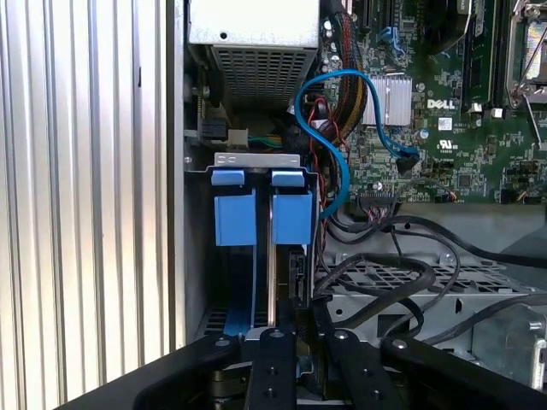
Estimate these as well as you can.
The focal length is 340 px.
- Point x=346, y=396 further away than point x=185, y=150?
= No
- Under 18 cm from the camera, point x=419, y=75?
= No
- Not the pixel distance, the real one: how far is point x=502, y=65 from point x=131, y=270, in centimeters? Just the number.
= 39
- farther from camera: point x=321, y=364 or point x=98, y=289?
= point x=98, y=289
